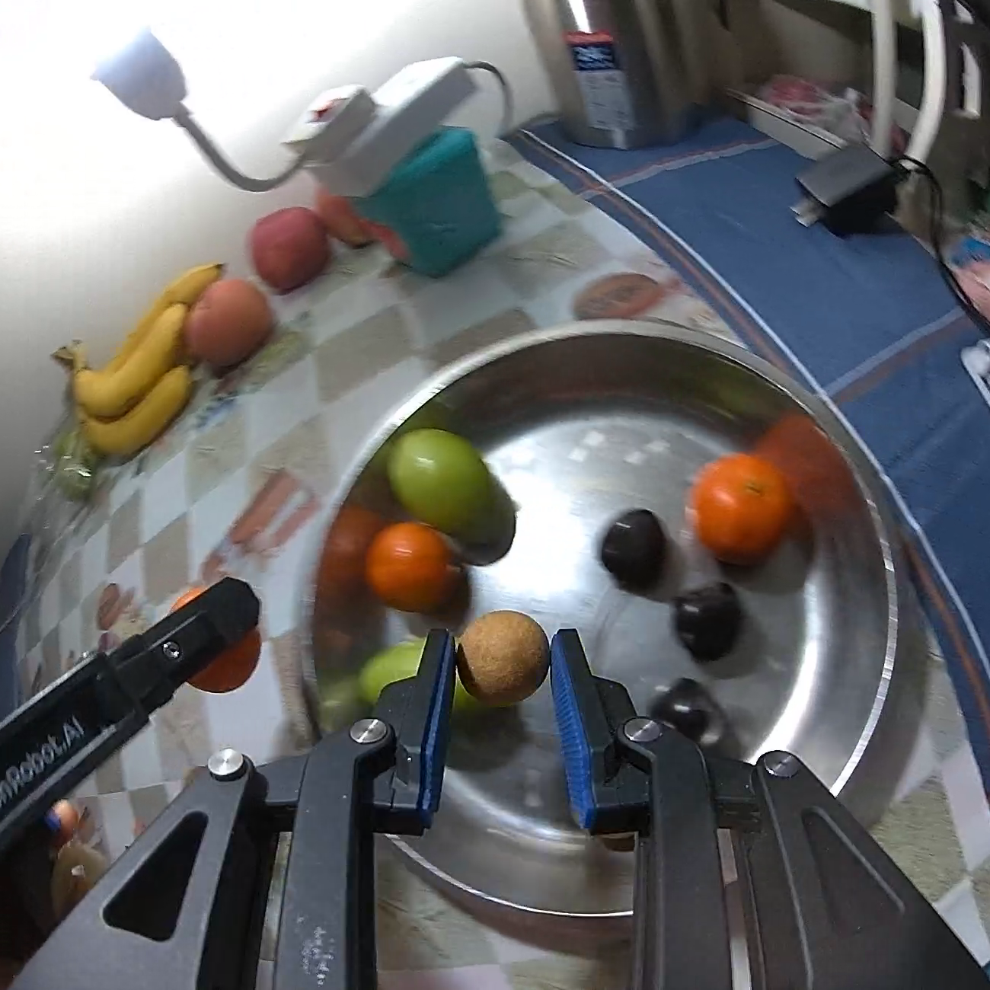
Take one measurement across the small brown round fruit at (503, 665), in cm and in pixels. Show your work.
Actual size ~ 2.6 cm
Edges: (503, 611), (503, 705)
Size in pixels = 705 - 611 = 94 px
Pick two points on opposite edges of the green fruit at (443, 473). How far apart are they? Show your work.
Actual size ~ 3.7 cm
Edges: (422, 521), (461, 437)
Size in pixels = sqrt((461 - 422)**2 + (521 - 437)**2) = 93 px
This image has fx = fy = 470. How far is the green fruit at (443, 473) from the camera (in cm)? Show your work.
Depth = focal length * actual size / size in pixels = 470 * 3.7 / 93 = 18.7 cm
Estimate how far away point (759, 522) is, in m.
0.141
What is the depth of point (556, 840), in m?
0.148
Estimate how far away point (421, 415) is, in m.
0.204
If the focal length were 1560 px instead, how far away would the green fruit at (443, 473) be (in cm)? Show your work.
Depth = focal length * actual size / size in pixels = 1560 * 3.7 / 93 = 62.1 cm
